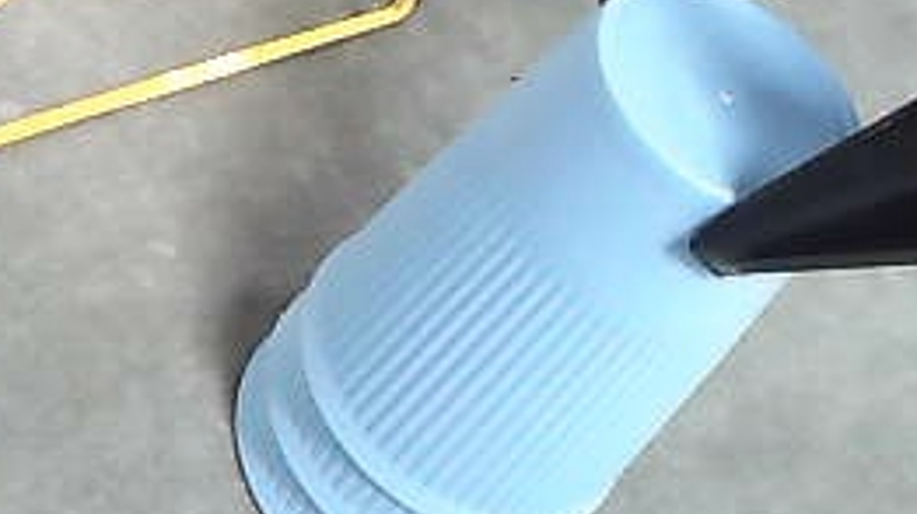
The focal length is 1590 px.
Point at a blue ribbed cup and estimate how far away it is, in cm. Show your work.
Position in the image: (477, 361)
Endpoints: (425, 171), (668, 414)
Span in pixels = √((668 − 425)² + (414 − 171)²) = 344 px
Actual span ≈ 6.7 cm
Distance = focal length × actual span / span in pixels = 1590 × 6.7 / 344 = 31.0 cm
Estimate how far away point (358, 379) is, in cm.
34.2
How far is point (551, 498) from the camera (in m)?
0.323
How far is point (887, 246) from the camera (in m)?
0.250
